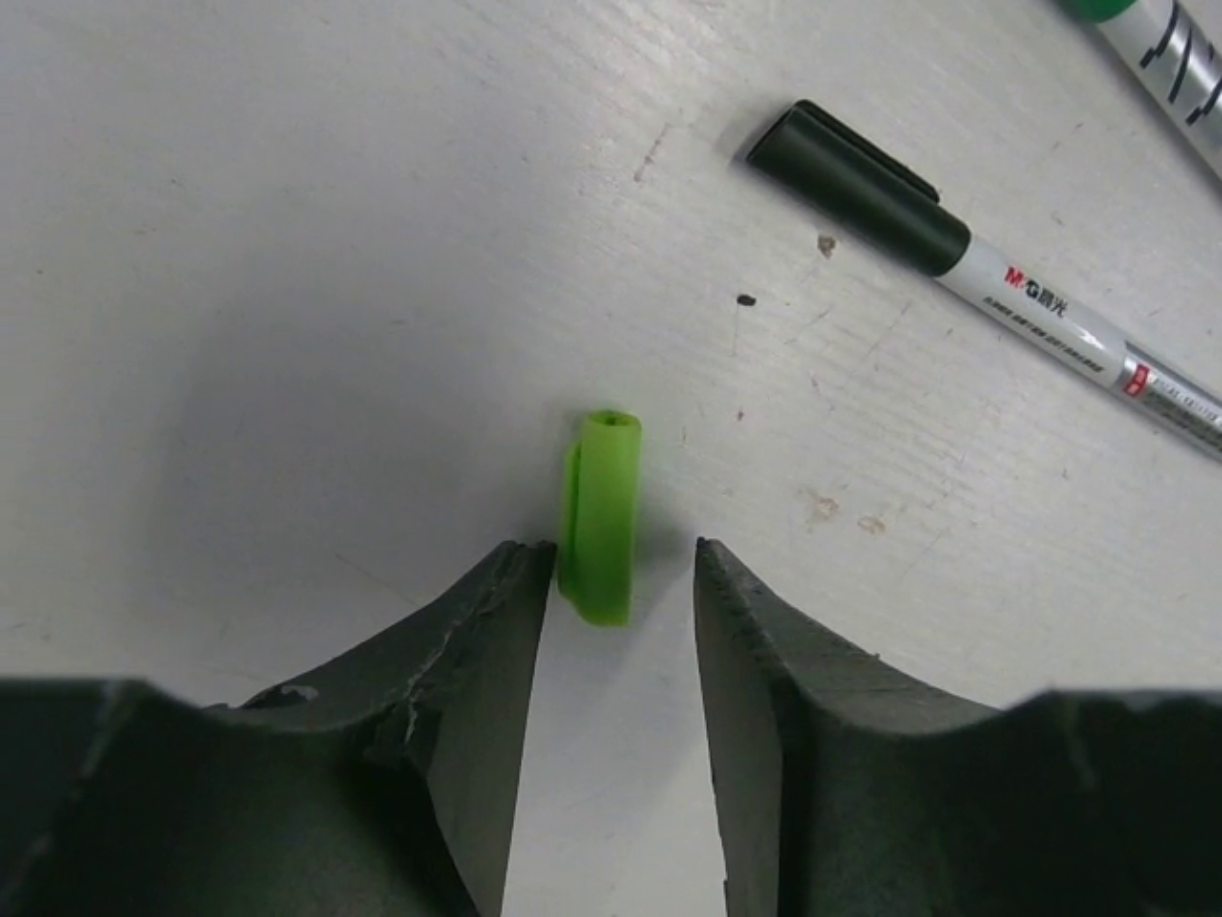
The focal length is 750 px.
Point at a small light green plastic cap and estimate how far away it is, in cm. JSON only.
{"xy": [598, 512], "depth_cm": 14.1}
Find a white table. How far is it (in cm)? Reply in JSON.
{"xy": [287, 285], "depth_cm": 12.6}
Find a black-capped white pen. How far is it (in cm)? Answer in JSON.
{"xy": [995, 270], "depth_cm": 13.2}
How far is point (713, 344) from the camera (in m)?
0.141
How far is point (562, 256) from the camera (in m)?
0.131
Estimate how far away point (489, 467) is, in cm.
14.3
